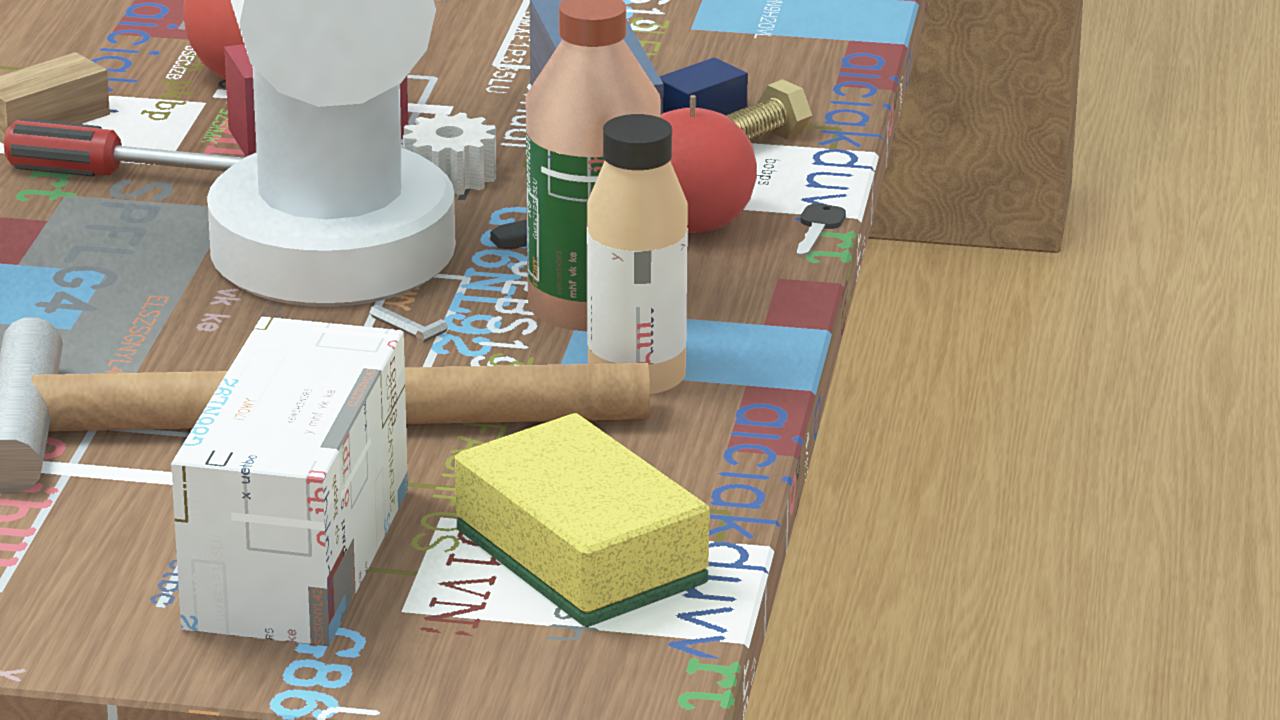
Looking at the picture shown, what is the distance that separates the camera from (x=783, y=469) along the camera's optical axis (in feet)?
5.52

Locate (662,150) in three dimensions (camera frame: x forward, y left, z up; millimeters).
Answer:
(1695, -10, 90)

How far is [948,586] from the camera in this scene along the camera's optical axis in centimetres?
308.9

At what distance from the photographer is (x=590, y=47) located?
5.720 feet

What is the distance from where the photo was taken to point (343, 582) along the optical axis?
1567 millimetres

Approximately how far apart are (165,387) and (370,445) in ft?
0.47

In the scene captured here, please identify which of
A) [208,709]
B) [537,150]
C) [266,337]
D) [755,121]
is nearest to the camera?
[208,709]

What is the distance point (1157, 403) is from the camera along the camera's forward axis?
131.97 inches

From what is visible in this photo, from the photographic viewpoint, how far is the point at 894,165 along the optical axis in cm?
358.3

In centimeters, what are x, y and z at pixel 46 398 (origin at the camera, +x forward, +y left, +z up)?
(169.1, 25.5, -1.7)

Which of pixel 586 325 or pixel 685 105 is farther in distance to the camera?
pixel 685 105

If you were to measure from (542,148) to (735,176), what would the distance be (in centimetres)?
12.9

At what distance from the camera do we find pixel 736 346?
1779 mm

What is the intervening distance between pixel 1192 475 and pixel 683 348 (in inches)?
61.61

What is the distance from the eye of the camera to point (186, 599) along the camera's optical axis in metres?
1.56

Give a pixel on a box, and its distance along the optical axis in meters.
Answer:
[291, 481], 1.522 meters

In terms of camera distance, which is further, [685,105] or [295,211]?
[685,105]

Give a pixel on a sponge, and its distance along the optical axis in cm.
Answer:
(582, 519), 157.1 cm

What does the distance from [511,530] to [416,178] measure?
304mm
